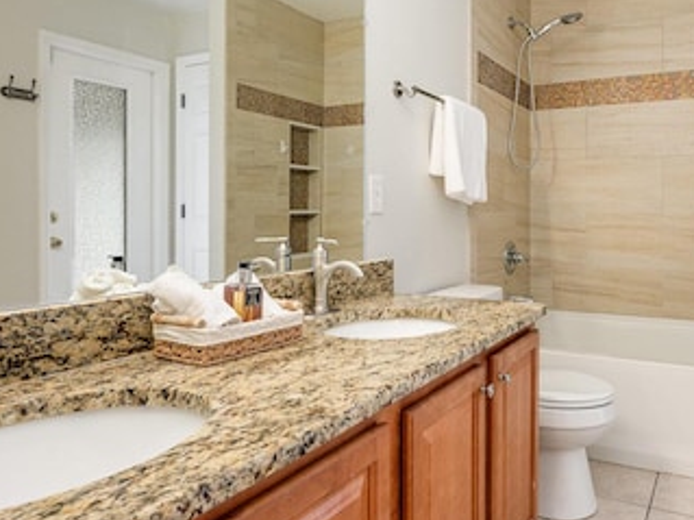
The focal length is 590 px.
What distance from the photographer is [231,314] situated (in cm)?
119

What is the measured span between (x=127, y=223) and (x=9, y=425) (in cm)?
51

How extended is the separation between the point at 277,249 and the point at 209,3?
0.63m

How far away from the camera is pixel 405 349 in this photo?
3.95ft

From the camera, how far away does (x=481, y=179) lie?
2.40m

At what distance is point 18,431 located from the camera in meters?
0.91

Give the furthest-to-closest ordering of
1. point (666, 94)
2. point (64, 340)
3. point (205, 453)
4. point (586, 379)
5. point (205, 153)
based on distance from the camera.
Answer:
point (666, 94) > point (586, 379) > point (205, 153) > point (64, 340) > point (205, 453)

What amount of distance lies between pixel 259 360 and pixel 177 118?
1.97 feet

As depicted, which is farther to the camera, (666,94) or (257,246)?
(666,94)

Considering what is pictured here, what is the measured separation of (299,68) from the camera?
5.58 ft

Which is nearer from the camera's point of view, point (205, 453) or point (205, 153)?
point (205, 453)

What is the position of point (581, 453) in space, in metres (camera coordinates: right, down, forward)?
(0.85, 0.69, 2.07)

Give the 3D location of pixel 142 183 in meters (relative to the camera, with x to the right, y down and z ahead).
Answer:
(-0.43, -0.17, 1.36)

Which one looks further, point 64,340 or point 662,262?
point 662,262

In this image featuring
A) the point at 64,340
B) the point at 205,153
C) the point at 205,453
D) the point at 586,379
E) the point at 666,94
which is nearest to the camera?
the point at 205,453

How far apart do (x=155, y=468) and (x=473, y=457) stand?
814 millimetres

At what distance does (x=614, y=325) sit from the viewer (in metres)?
3.03

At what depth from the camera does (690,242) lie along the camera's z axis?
283 centimetres

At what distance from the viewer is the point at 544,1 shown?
3178 millimetres

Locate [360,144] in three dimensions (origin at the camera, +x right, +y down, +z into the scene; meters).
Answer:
(0.05, -0.37, 1.87)

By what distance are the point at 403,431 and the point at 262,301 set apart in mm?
426

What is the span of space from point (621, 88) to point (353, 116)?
6.30 feet

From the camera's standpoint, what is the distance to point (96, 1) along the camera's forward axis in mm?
1214
